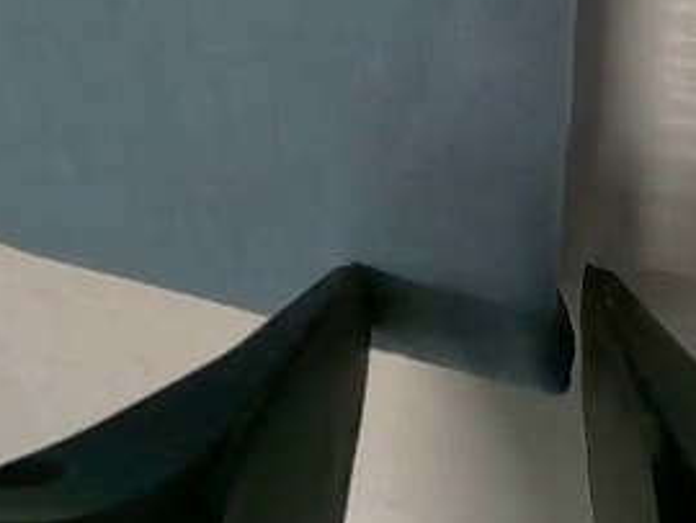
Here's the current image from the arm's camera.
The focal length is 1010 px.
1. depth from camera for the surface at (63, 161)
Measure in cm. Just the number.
20.5
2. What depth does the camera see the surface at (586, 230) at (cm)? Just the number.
14.5
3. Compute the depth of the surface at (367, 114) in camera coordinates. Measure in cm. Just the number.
15.7
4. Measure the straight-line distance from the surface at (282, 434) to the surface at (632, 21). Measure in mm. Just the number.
71
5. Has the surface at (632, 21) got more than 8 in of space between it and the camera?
no
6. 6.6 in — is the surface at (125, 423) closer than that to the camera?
yes
